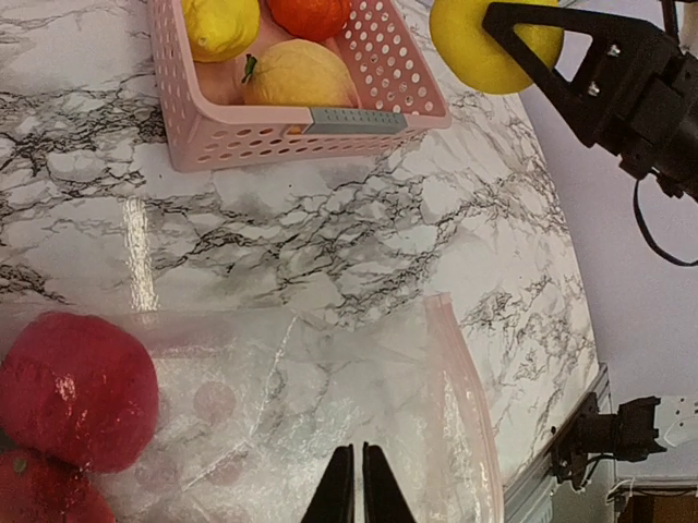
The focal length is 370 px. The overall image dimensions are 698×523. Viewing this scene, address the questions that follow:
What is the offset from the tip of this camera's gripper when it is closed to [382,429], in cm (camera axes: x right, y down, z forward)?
(2.0, 7.1, 17.4)

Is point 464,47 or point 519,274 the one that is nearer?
point 464,47

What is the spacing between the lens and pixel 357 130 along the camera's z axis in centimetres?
21.7

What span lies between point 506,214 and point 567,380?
274 millimetres

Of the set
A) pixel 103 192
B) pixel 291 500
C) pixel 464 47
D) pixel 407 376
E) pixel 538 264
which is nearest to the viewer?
pixel 464 47

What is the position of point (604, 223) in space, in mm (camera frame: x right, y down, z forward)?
(474, -86, 589)

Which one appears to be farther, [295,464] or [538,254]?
[538,254]

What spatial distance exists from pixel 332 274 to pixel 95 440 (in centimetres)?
19.6

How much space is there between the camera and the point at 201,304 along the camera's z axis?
210mm

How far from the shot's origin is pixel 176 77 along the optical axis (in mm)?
173

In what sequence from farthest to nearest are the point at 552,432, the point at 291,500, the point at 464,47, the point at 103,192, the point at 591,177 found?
1. the point at 591,177
2. the point at 552,432
3. the point at 291,500
4. the point at 103,192
5. the point at 464,47

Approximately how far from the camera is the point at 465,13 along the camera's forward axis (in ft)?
0.487

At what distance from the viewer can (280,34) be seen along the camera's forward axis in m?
0.293

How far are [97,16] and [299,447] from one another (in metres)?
0.359

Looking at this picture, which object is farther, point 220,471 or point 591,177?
point 591,177

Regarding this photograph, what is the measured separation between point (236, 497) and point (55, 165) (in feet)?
0.766

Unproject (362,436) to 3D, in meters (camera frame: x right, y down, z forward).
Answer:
(0.005, 0.124, 0.255)

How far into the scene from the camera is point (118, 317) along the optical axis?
0.583 ft

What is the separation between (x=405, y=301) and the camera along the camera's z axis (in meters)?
0.312

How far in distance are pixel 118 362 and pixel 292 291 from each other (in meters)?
0.139

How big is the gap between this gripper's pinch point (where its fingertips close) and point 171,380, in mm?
144

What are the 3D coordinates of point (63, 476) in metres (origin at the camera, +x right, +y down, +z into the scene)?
(-0.114, 0.081, 0.097)

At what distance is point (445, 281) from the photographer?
350mm

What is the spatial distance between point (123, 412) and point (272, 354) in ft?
0.385

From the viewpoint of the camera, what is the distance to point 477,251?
0.397 meters

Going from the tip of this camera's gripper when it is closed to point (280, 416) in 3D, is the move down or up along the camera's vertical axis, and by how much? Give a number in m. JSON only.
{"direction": "down", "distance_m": 0.043}

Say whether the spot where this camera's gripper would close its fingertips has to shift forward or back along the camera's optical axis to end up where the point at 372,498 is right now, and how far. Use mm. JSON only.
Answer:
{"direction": "back", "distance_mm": 27}
